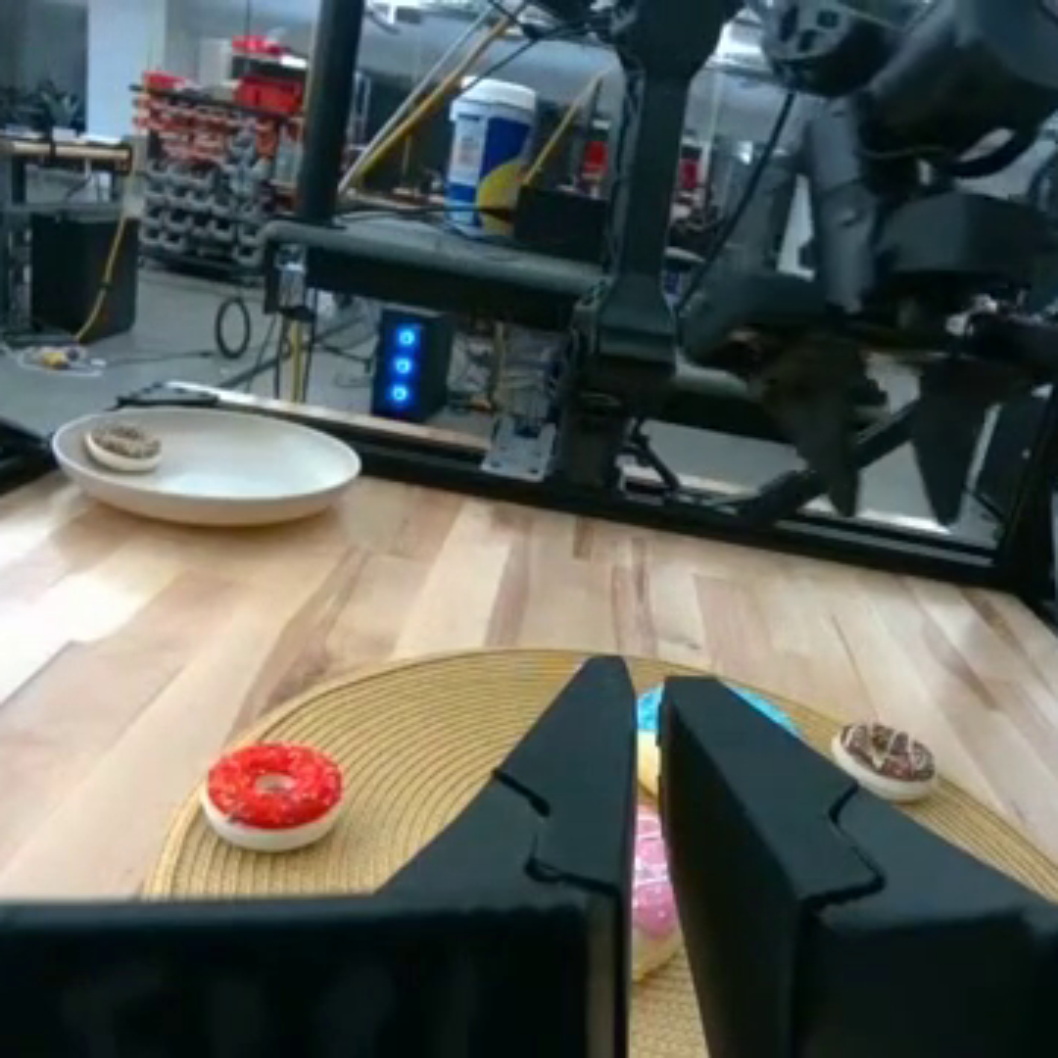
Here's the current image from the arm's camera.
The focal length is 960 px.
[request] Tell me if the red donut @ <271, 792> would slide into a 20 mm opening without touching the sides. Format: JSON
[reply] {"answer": false}
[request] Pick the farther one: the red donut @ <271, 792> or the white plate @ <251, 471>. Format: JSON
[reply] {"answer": "white plate"}
